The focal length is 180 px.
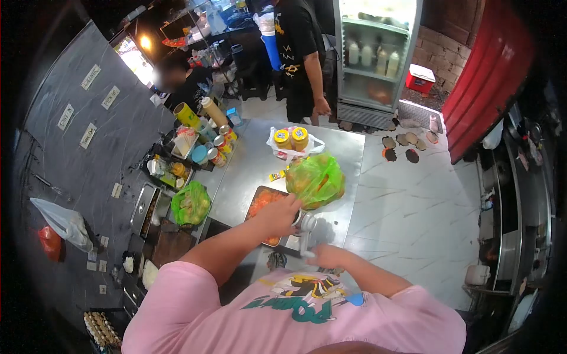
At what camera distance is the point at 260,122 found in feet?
3.521

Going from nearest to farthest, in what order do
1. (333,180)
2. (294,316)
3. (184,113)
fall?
(294,316) < (333,180) < (184,113)

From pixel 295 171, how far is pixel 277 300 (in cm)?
57.0

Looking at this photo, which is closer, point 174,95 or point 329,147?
point 329,147

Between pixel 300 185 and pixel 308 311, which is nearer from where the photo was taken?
pixel 308 311

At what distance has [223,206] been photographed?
89.6cm

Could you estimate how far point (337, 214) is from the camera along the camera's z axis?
2.575ft

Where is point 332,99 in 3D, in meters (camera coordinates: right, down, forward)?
(0.406, -0.753, 1.629)

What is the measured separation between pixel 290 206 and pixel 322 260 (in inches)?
8.23

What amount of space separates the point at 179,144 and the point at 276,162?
592 mm

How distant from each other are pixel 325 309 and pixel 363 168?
1559 mm

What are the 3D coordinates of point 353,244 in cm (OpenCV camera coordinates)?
(52.4, 56.5, 136.8)

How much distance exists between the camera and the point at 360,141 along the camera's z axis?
0.872 meters

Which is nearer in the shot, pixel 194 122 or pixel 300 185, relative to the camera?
pixel 300 185

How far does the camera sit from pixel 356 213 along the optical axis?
57.98 inches

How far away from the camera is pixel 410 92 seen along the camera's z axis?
194.7cm

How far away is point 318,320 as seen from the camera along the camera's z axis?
0.207 m

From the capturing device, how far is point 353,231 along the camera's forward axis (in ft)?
4.630

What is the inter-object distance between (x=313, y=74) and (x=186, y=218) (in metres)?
1.006

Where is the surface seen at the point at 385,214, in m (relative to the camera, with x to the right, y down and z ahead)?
(0.817, 0.329, 1.381)

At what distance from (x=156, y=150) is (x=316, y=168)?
36.91 inches

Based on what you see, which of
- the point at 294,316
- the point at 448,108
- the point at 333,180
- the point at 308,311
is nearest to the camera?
the point at 294,316

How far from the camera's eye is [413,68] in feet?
6.093
